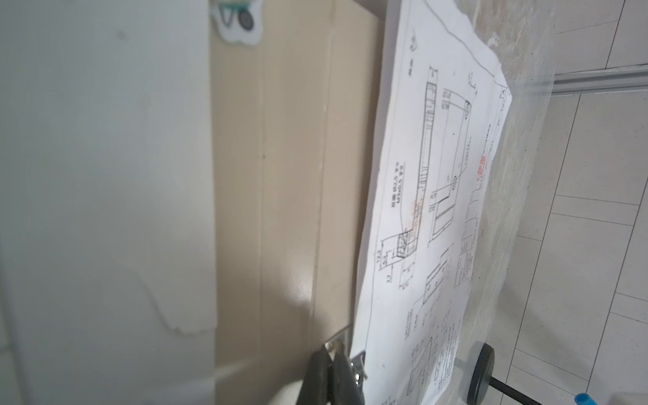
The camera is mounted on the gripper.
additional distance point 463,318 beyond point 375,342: 175 millimetres.
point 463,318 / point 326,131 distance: 312 millimetres.
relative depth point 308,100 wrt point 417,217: -55 millimetres.
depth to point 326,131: 79 millimetres.
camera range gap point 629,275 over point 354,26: 405 millimetres.
